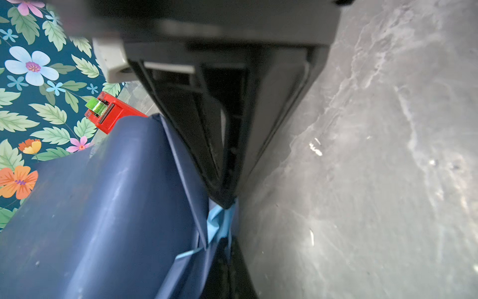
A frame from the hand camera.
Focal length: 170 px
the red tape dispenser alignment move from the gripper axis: left 16.8 centimeters and up 2.5 centimeters
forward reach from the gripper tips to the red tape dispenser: 17.3 centimeters
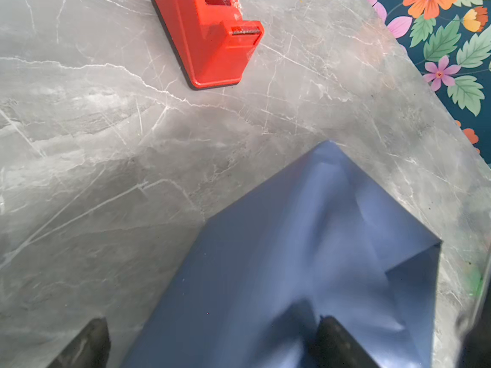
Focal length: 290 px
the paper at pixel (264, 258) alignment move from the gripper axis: right 1.9 centimeters and up 1.2 centimeters
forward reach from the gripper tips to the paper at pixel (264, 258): 2.0 centimeters
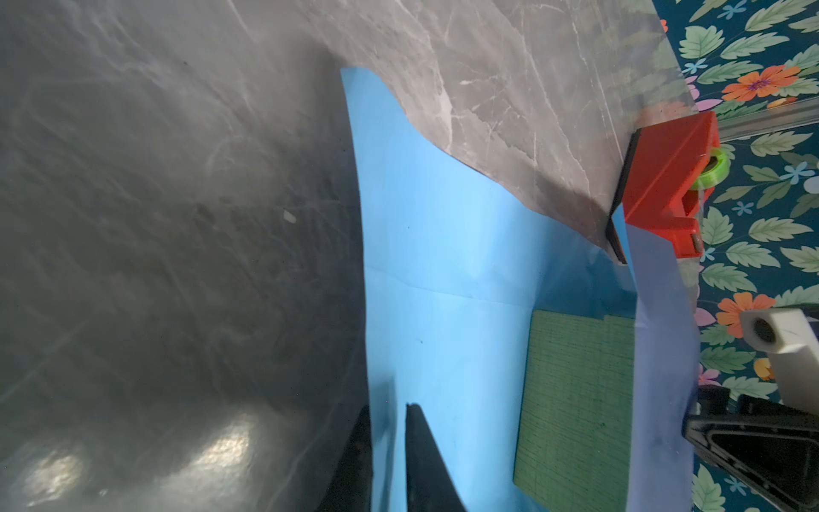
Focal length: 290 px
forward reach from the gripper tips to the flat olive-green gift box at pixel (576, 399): 6.5 centimeters
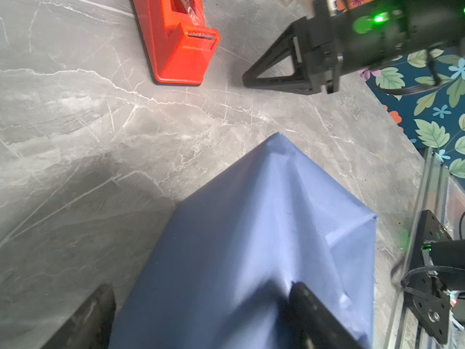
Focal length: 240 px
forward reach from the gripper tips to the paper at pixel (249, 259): 0.5 centimeters
